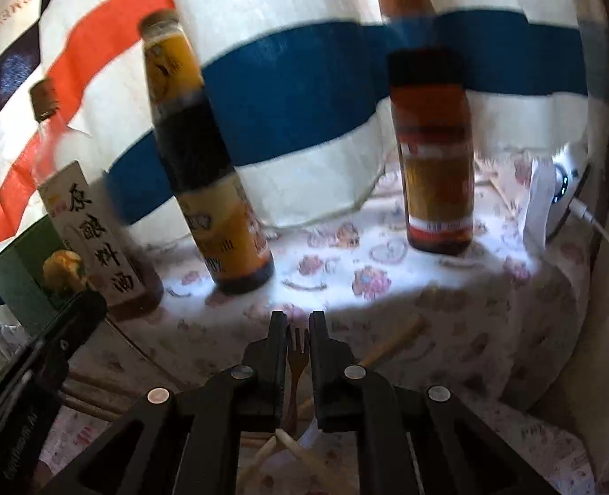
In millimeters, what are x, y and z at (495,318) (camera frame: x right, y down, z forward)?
(168, 62, 192)

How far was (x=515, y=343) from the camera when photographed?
0.187 m

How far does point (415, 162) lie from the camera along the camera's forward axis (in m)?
0.179

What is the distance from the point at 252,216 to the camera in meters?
0.215

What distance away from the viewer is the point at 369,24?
148 millimetres

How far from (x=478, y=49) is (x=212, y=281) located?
0.990 feet

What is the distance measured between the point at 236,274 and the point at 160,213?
3.97 inches

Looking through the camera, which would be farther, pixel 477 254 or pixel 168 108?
pixel 477 254

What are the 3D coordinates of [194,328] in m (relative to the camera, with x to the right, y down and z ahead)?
(-0.093, 0.069, 0.210)

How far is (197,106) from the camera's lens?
159mm

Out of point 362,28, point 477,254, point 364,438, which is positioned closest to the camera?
point 364,438

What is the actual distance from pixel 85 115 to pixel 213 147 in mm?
145

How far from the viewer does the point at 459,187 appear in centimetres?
17.7

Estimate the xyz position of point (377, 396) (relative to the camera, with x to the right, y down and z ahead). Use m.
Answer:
(0.021, 0.043, 0.068)

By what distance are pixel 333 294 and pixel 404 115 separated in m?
0.144

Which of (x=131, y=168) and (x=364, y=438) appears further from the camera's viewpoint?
(x=131, y=168)

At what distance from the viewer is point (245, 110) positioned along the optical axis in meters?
0.126

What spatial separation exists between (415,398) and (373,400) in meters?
0.016

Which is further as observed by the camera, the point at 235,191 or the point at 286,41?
the point at 235,191

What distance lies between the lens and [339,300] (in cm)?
19.8

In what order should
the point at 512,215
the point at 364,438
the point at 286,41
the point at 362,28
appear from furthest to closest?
1. the point at 512,215
2. the point at 362,28
3. the point at 286,41
4. the point at 364,438

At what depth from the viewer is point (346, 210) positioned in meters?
0.156

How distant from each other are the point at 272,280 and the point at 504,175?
25.1 cm
